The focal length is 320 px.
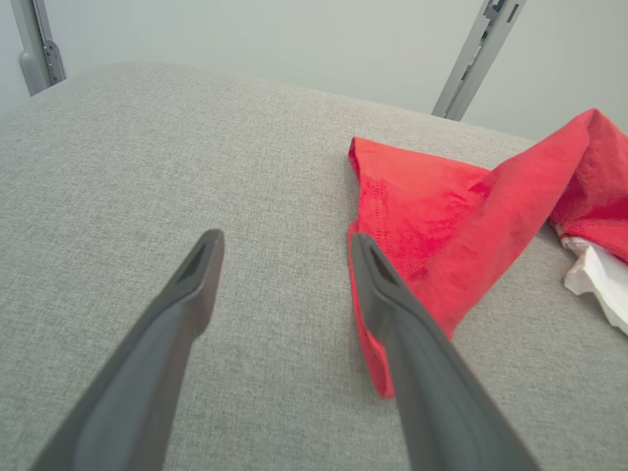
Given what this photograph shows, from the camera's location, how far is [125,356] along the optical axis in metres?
0.061

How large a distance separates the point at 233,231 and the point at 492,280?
0.148m

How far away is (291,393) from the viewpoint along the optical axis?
0.151 meters

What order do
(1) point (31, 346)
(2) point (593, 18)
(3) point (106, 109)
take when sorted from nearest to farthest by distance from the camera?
1. (1) point (31, 346)
2. (3) point (106, 109)
3. (2) point (593, 18)

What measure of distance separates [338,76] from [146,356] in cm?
80.5

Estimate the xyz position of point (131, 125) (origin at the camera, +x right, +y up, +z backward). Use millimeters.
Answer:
(-160, 97, -261)

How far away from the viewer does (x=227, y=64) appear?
2.405 ft

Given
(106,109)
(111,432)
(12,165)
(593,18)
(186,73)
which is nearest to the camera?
(111,432)

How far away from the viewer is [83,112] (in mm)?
266

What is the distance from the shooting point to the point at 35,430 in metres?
0.117

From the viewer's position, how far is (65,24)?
66.8cm

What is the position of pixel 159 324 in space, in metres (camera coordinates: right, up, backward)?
(-0.034, -0.020, -0.068)

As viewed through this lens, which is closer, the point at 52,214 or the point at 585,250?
the point at 52,214

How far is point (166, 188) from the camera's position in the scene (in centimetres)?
21.3

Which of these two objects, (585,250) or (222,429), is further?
(585,250)

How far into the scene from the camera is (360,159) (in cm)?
24.5

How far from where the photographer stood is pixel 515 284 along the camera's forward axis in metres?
0.223

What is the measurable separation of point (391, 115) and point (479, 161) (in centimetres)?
11.7

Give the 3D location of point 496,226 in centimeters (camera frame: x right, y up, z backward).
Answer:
(9.4, 0.5, -17.5)

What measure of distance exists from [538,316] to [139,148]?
0.991 feet

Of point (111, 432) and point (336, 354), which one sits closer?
point (111, 432)

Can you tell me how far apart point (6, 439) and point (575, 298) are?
0.322m

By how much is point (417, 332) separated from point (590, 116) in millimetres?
232
